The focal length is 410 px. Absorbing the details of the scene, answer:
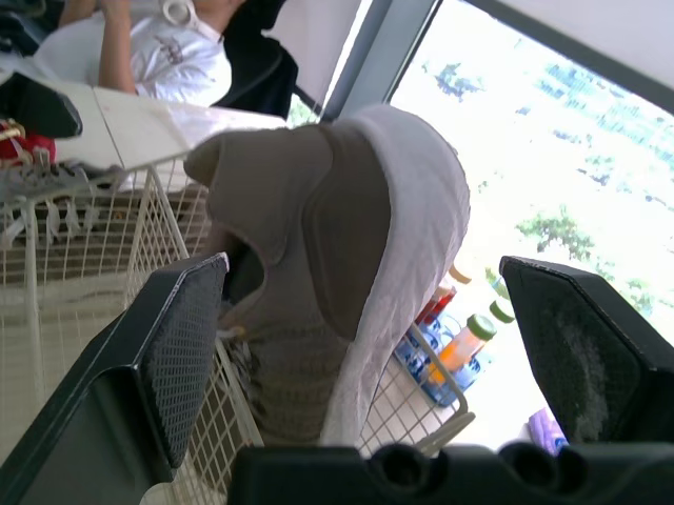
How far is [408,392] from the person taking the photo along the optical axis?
0.493 metres

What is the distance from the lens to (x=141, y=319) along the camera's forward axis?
68mm

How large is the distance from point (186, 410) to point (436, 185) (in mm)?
130

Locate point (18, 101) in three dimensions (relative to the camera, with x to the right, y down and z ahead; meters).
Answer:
(-0.192, -0.092, 0.250)

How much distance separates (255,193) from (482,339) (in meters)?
0.392

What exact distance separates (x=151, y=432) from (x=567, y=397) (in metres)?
0.074

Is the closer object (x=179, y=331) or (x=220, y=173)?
(x=179, y=331)

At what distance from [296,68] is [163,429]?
1238mm

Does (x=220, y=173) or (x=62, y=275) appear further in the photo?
(x=62, y=275)

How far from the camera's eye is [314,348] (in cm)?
16.9

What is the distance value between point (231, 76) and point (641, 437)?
1.170 meters

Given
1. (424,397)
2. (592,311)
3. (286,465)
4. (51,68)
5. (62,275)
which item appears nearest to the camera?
(286,465)

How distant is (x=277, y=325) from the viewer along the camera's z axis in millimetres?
170

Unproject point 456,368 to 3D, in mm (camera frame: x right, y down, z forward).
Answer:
(146, 140, 491)

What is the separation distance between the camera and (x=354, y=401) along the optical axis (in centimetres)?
17.2

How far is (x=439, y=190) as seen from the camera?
6.70 inches

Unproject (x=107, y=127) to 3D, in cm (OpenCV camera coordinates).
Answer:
(-35.9, -19.7, 65.2)

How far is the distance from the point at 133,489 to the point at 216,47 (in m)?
1.161

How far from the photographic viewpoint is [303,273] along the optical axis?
0.162 metres

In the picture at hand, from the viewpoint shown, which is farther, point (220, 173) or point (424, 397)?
point (424, 397)

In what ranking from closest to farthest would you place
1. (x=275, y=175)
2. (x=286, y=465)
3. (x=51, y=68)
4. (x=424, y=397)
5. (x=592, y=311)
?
1. (x=286, y=465)
2. (x=592, y=311)
3. (x=275, y=175)
4. (x=424, y=397)
5. (x=51, y=68)

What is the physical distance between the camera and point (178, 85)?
97.8cm

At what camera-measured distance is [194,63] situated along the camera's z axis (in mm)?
1001
